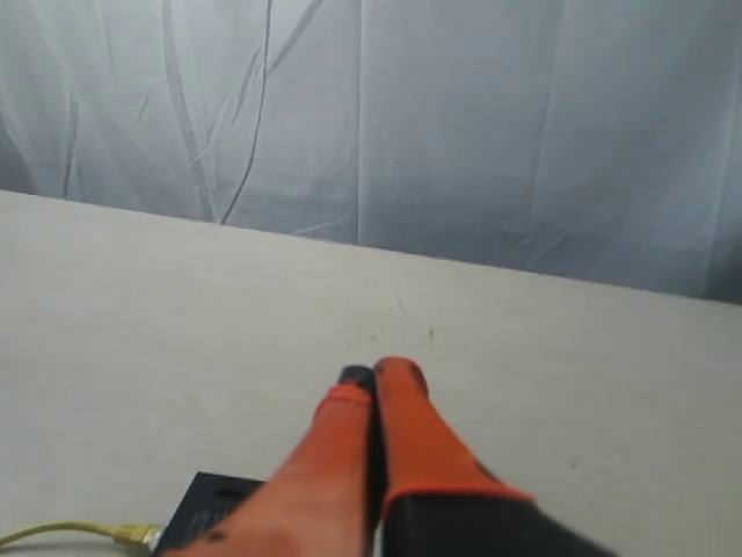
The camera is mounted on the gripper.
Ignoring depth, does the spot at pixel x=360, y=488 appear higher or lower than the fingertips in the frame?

The spot at pixel x=360, y=488 is lower in the frame.

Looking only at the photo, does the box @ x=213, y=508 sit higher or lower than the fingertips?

The box @ x=213, y=508 is lower in the photo.

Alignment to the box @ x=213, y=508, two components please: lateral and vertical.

The offset is 9.2 cm left and 18.6 cm down.

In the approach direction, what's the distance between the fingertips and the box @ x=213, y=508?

Still 16.7 cm.

